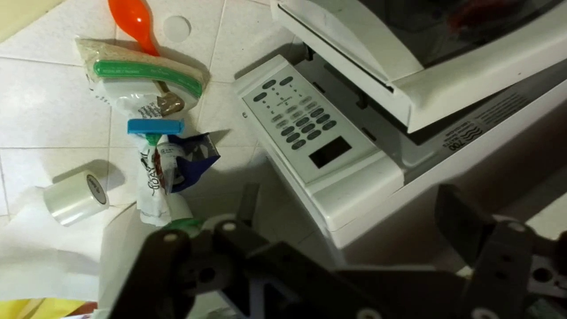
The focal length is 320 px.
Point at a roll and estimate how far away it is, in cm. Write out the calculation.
Pixel: (75, 198)
Edges: (66, 178), (84, 218)
Apparent size = sqrt((84 - 66)^2 + (218 - 178)^2) = 44 px
True size ≈ 5.4 cm
Depth = focal length * true size / apparent size = 320 * 5.4 / 44 = 39.3 cm
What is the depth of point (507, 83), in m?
0.272
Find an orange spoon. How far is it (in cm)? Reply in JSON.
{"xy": [136, 23], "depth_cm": 33.6}
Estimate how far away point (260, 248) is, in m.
0.096
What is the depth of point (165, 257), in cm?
9.7
